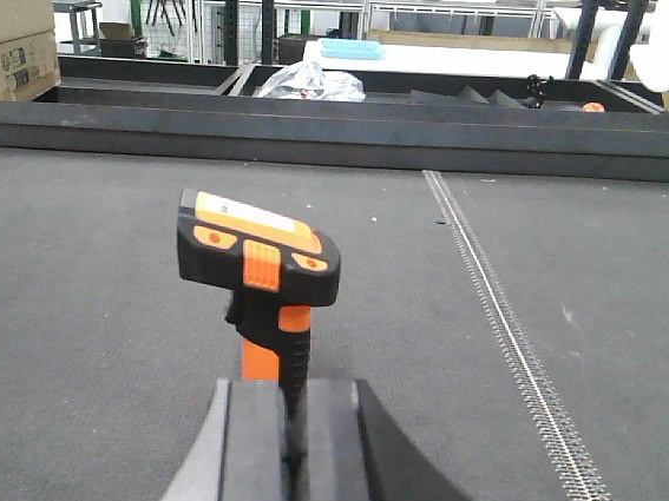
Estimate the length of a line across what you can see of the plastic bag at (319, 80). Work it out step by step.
Actual size ≈ 26.9 cm
Opposite edges: (267, 79), (361, 82)
Apparent size = √((361 − 267)² + (82 − 79)²) = 94 px
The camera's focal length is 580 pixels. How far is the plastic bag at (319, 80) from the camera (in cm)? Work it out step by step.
Distance = focal length × actual size / apparent size = 580 × 26.9 / 94 = 166.0 cm
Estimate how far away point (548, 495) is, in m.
0.392
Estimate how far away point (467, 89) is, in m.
1.831
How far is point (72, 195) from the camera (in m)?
0.818
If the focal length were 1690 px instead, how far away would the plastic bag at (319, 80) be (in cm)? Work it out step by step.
Distance = focal length × actual size / apparent size = 1690 × 26.9 / 94 = 483.6 cm
